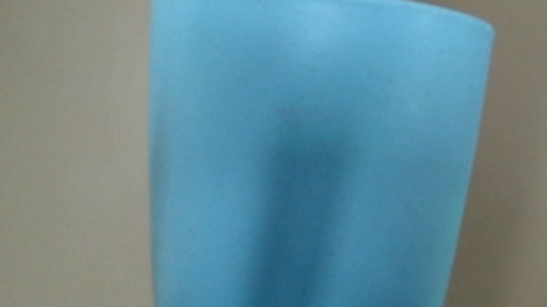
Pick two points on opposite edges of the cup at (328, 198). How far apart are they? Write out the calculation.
Physical span ≈ 6.6 cm
Opposite edges: (150, 198), (465, 198)
Span in the image = 465 - 150 = 315 px
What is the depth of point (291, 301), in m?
0.092
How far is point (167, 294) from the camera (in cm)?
10.1
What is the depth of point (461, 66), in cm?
9.5
